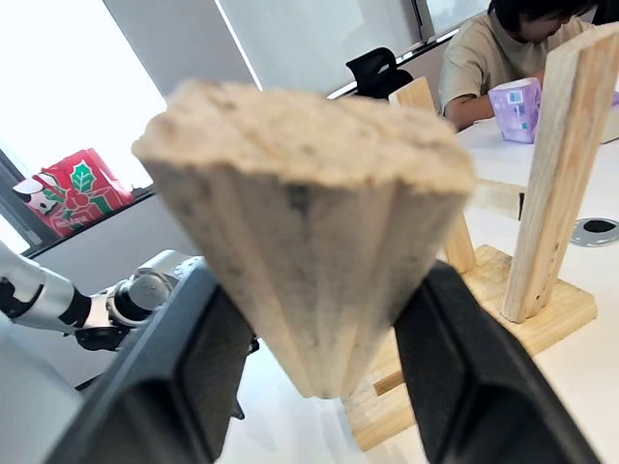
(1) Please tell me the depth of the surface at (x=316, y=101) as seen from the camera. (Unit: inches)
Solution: It's roughly 2.2 in from the lens.
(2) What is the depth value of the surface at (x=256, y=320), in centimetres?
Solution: That's 7.5 cm.
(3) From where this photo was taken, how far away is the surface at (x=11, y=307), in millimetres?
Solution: Estimated at 315 mm.
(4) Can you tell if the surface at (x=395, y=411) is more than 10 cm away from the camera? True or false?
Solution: True
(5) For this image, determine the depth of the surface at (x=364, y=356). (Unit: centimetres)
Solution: 9.5 cm or so.
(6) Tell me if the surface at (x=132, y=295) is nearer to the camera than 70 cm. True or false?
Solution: True
